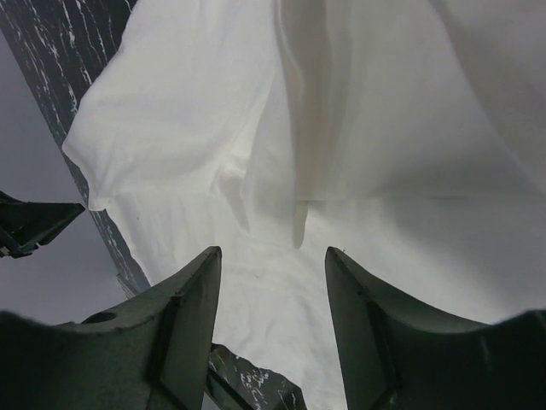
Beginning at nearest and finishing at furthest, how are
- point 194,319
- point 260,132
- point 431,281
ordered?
point 194,319 < point 431,281 < point 260,132

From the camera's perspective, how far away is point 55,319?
783 mm

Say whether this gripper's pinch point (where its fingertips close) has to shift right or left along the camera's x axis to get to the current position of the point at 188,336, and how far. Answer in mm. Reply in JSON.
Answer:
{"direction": "left", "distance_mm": 23}

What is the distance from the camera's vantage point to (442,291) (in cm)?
14.9

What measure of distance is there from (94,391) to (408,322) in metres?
0.06

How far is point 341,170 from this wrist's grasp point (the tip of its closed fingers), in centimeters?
4.9

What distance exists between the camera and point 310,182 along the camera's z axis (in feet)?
0.56

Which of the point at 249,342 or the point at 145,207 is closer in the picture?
the point at 249,342

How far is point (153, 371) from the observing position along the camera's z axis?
0.07m

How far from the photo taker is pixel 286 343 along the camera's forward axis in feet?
0.96

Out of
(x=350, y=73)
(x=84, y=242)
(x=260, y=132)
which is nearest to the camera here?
(x=350, y=73)

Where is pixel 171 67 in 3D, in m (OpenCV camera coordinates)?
(-0.069, -0.092, 0.216)

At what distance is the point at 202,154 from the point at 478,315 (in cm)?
18.7

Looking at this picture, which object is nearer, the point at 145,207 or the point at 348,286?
the point at 348,286

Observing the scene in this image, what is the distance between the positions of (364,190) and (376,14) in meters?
0.07

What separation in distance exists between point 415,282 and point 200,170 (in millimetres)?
167

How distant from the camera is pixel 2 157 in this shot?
608 millimetres

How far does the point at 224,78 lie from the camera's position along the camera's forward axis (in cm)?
18.2

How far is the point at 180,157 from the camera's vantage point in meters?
0.27

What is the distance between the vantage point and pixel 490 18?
0.09 m

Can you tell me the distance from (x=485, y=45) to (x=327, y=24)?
5.5 cm

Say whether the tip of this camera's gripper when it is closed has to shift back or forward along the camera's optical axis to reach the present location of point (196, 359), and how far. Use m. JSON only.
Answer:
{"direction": "back", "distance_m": 0.046}

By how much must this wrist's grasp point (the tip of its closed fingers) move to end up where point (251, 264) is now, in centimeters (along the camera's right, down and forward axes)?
(-1.9, 2.6, 12.2)

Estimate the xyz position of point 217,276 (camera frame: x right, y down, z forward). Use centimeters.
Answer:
(-2.5, 2.9, 14.2)

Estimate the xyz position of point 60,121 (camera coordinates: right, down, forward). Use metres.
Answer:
(-0.350, -0.140, 0.534)

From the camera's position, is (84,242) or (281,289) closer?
(281,289)
